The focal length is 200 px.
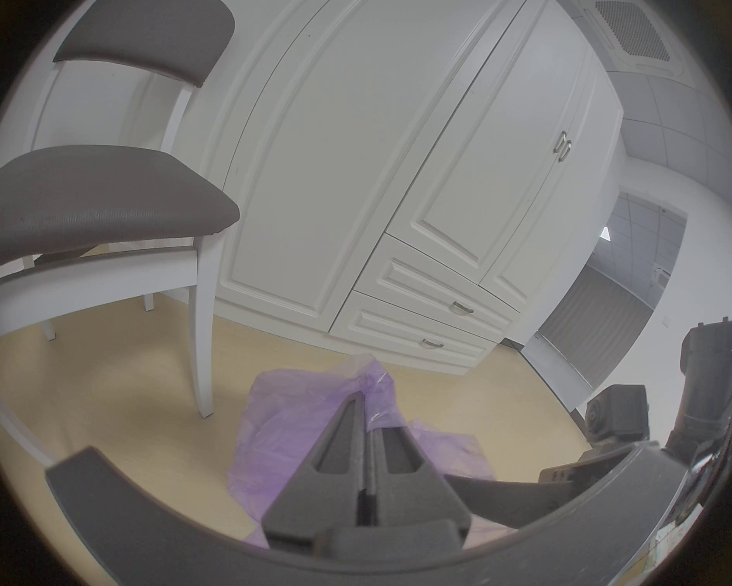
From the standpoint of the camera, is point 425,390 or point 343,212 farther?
point 425,390

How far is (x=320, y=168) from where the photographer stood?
39.2 centimetres

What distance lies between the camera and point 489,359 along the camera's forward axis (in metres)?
1.34

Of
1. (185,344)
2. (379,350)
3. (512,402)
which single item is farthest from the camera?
(512,402)

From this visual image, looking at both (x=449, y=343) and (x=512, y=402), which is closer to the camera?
(x=449, y=343)

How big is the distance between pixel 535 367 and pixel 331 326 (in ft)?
8.41

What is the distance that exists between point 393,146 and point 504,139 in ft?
1.09

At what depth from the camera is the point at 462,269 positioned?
23.54 inches

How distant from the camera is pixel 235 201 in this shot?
390mm

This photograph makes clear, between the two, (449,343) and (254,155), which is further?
(449,343)

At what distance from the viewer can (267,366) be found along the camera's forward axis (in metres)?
0.52

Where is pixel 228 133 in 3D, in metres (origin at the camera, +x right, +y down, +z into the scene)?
(-0.297, -0.345, 0.307)

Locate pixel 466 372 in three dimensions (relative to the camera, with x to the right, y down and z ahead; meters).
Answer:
(0.567, 0.448, 1.021)

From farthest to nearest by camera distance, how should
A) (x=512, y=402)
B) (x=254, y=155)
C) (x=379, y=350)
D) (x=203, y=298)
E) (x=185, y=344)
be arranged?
(x=512, y=402)
(x=379, y=350)
(x=185, y=344)
(x=254, y=155)
(x=203, y=298)

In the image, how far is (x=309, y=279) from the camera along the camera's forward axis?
0.53 m

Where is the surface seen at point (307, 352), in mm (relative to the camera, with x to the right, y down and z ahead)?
(-194, 195, 636)

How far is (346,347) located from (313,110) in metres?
0.69

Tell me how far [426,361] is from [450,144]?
787 mm

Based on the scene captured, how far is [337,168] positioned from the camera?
0.40 metres

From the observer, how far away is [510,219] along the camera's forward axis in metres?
0.53

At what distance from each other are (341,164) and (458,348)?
2.664ft

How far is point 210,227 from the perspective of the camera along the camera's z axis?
141 mm

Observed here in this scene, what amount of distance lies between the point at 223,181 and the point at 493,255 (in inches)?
31.22
